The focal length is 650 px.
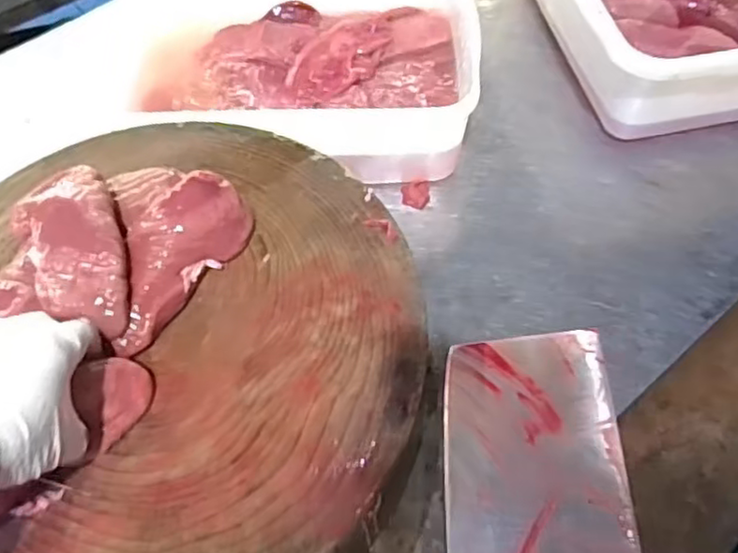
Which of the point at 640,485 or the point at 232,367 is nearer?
the point at 232,367

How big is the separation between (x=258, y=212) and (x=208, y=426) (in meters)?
0.177

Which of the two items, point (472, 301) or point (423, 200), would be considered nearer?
point (472, 301)

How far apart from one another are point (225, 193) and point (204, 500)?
0.221 meters

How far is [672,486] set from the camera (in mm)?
1186

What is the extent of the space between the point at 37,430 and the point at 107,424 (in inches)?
3.14

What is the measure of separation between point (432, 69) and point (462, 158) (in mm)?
100

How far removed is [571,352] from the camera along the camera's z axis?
43.0cm

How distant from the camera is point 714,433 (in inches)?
47.06

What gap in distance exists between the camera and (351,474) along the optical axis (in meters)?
0.406

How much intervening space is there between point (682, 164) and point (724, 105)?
0.065 meters

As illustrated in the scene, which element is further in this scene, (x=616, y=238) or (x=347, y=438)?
(x=616, y=238)

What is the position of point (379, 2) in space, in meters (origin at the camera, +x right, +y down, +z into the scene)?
(0.011, -0.315, 0.744)

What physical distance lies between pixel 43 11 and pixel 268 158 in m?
0.881

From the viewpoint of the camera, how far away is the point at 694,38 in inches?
26.76

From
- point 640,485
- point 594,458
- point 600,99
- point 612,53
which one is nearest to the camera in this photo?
point 594,458

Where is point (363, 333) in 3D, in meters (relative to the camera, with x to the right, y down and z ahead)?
(-0.004, 0.040, 0.459)

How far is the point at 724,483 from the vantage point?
1.141 m

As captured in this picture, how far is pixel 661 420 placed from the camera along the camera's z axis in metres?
1.260

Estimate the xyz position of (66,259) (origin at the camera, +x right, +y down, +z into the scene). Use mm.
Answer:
(-209, -12, 444)

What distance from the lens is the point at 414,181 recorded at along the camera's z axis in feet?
2.158

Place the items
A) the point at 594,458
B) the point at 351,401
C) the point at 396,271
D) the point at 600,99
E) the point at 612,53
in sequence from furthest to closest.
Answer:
the point at 600,99 → the point at 612,53 → the point at 396,271 → the point at 351,401 → the point at 594,458

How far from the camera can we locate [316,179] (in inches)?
20.92
